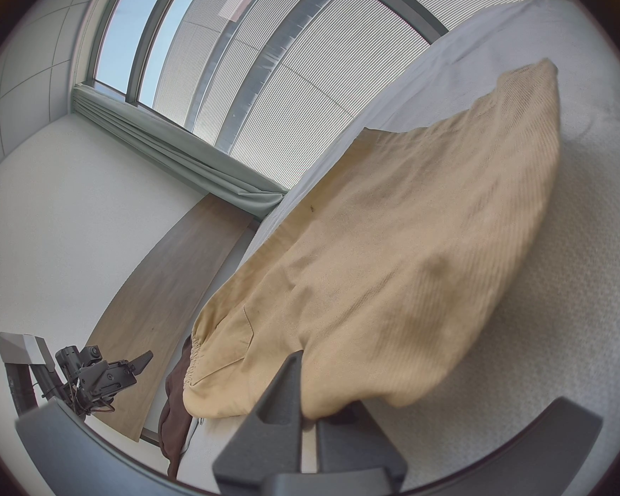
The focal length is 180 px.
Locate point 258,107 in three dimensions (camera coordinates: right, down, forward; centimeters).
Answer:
(-30.2, -84.4, 92.2)

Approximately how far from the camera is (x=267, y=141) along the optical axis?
1.047 metres

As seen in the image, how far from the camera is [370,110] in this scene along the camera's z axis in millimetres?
512

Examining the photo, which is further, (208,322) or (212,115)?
(212,115)

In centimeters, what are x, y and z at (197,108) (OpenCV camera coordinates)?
(-75.9, -97.0, 95.1)

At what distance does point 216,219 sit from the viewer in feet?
3.785

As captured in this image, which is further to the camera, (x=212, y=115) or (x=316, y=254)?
(x=212, y=115)

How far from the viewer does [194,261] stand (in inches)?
36.55

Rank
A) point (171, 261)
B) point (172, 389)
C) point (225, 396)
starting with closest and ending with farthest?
point (225, 396), point (172, 389), point (171, 261)

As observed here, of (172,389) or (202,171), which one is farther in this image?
(202,171)

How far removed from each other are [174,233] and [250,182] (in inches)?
22.74

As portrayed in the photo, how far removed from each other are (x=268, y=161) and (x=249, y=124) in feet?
0.882

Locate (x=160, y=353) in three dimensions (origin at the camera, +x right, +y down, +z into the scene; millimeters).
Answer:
(-666, 461, 587)

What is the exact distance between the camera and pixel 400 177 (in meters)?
0.120

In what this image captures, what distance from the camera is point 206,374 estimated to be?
6.99 inches

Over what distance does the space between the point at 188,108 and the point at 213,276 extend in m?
1.188

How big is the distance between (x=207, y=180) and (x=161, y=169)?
1.515 ft

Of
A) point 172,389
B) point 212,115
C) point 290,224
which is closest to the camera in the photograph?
point 290,224

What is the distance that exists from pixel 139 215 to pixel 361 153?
4.199 ft

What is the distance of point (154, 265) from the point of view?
0.779m

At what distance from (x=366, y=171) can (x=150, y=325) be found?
1.007m

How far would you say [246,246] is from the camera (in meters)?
1.179

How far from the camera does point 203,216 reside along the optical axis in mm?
1107
